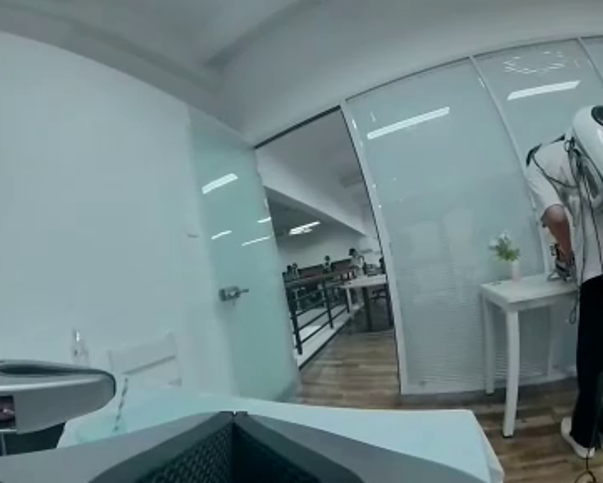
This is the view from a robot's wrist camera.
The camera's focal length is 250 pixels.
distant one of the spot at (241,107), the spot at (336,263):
the spot at (336,263)
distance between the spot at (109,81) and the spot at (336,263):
3.4 metres
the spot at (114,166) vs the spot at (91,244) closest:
the spot at (91,244)
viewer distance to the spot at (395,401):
1.6 metres
